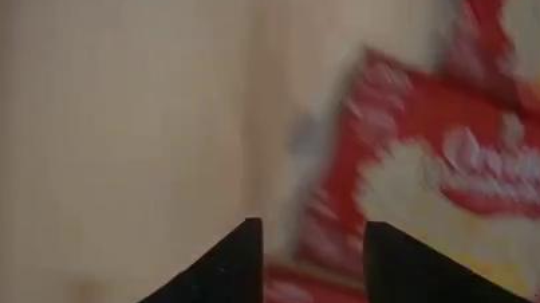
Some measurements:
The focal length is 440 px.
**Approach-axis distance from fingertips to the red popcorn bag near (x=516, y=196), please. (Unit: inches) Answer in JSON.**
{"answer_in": 4.0}

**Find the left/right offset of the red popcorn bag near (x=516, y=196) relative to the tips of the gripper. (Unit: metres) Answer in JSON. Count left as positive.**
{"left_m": -0.107}

